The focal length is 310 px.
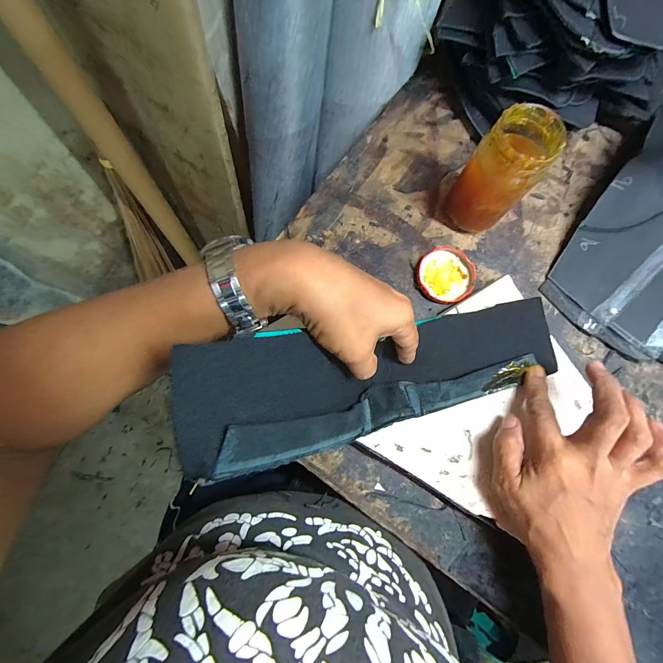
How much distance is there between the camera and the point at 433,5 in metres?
0.316

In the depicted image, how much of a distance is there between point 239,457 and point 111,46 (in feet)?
1.803

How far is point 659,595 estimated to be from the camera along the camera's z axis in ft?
0.903

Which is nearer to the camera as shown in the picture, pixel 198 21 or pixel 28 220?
pixel 198 21

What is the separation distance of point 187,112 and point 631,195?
0.533 metres

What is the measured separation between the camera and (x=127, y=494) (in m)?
0.971

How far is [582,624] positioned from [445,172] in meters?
0.416

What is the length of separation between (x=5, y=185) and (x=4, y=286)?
221 millimetres

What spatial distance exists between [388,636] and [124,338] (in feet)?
0.736

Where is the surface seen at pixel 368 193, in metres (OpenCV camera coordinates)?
(0.042, -0.157, 0.349)

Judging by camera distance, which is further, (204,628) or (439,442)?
(439,442)

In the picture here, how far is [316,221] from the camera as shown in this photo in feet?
1.121

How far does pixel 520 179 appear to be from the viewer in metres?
0.253

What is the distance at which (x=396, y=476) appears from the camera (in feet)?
0.957

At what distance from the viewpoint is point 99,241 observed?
754 millimetres

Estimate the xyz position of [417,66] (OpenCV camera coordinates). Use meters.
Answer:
(0.105, -0.325, 0.376)

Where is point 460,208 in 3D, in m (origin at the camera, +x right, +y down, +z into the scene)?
(0.133, -0.126, 0.316)

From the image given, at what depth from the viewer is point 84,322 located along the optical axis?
0.158 metres

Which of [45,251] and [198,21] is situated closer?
[198,21]

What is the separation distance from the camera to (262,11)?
30.0cm

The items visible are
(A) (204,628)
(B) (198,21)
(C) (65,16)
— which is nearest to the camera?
(A) (204,628)

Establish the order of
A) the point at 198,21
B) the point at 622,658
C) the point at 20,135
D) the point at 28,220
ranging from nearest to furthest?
the point at 622,658 → the point at 198,21 → the point at 20,135 → the point at 28,220

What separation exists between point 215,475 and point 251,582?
80mm
